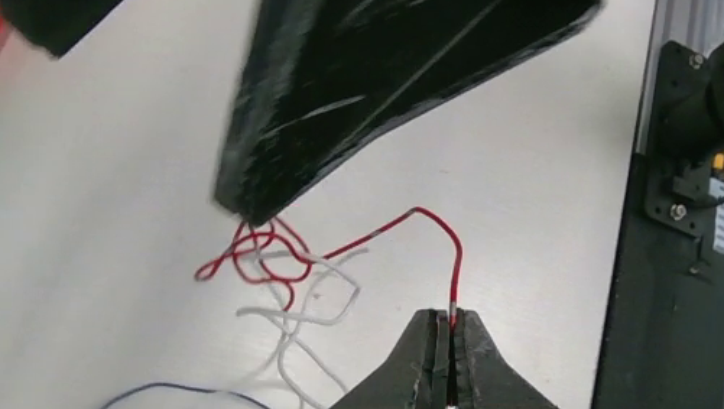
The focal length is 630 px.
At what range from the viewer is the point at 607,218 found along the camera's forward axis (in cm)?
51.5

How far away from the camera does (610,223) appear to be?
0.514 m

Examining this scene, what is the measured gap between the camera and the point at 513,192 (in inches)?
19.64

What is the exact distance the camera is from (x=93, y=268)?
16.14 inches

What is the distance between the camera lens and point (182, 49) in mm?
466

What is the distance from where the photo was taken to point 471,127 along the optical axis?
1.663ft

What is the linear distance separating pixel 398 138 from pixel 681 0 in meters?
0.361

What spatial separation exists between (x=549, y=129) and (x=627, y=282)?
14.7cm

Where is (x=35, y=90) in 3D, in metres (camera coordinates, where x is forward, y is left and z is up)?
(0.434, 0.203, 0.071)

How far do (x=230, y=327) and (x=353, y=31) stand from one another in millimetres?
344

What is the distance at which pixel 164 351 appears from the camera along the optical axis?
40.5 centimetres

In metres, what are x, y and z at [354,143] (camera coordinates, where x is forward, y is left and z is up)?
(0.115, 0.001, 0.011)

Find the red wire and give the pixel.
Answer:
(458,250)

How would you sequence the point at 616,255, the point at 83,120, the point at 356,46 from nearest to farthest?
1. the point at 356,46
2. the point at 83,120
3. the point at 616,255

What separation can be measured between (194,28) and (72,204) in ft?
0.488

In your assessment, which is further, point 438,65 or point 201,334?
point 201,334

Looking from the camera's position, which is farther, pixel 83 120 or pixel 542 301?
pixel 542 301

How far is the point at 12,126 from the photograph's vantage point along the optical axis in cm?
42.5
